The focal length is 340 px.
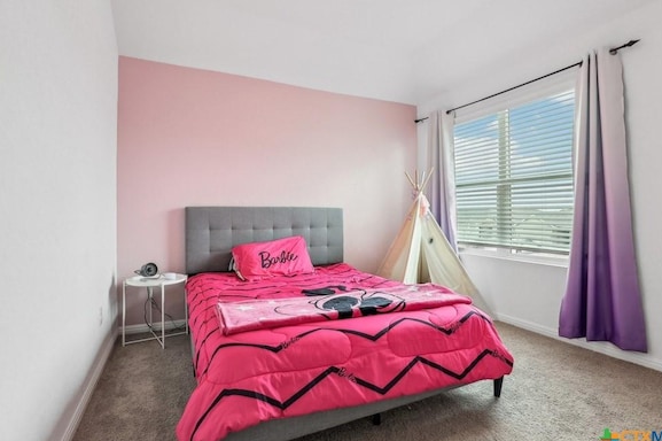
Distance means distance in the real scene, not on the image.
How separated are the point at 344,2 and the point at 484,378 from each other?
2.79 metres

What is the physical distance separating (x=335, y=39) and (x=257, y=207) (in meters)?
1.77

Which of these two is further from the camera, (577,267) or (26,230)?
(577,267)

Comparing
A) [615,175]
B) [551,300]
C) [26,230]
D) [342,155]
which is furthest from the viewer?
[342,155]

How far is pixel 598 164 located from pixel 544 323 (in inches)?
54.7

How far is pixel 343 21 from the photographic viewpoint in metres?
2.88

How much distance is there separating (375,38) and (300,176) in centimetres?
153

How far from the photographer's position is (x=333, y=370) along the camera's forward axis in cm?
144

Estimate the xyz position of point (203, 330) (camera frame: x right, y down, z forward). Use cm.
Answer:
(-65, 56, 172)

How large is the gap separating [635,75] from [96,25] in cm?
361

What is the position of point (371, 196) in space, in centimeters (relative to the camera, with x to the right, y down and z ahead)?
(48, -29, 404)

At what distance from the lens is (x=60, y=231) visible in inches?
57.0

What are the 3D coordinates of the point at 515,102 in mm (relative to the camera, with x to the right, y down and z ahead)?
(1744, -1112, 3163)

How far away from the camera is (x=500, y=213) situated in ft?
11.1

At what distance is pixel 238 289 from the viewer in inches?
96.1

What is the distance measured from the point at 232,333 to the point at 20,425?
70 cm

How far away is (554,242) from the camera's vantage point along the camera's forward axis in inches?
114

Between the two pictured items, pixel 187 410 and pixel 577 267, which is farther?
pixel 577 267

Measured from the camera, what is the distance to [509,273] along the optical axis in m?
3.23

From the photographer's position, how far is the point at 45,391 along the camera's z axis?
127 centimetres

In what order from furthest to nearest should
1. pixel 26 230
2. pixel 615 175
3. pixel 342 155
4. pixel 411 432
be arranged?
pixel 342 155 → pixel 615 175 → pixel 411 432 → pixel 26 230

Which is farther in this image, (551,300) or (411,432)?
(551,300)

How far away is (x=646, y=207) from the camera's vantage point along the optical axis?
2318 millimetres
